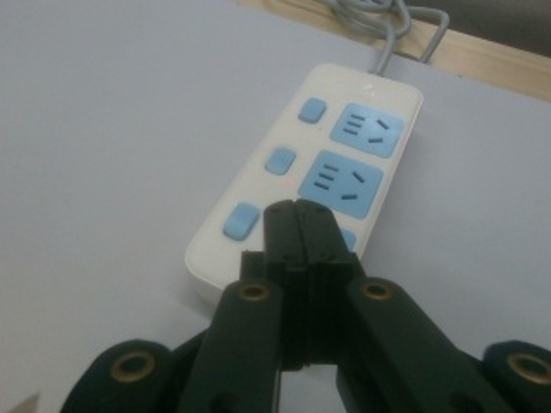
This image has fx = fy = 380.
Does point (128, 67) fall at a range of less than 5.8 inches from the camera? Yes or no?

no

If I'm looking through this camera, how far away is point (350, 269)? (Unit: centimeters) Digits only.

8.1

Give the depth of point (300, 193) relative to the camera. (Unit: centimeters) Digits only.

18.3

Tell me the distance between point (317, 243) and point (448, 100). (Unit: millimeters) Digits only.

234

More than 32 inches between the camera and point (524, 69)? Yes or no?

no

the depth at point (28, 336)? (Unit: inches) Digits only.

6.6

